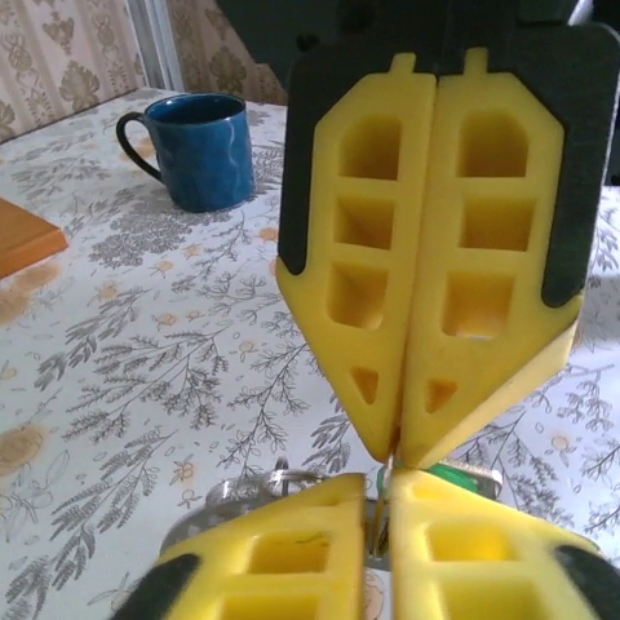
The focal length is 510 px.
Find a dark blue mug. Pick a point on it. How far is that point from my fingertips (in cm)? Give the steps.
Where the fingertips would meet: at (377, 494), depth ≈ 9.4 cm
Dark blue mug: at (202, 150), depth ≈ 43.0 cm
Forward = object depth - fingertip depth = 43.0 - 9.4 = 33.6 cm
Right of the fingertips ≈ -14.4 cm
Down from the fingertips ≈ -17.2 cm
Distance = √(forward² + right² + down²) = √(33.6² + (-14.4)² + (-17.2)²) = 40.4 cm
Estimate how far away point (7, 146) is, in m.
0.596
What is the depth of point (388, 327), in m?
0.082
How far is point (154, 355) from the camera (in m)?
0.329
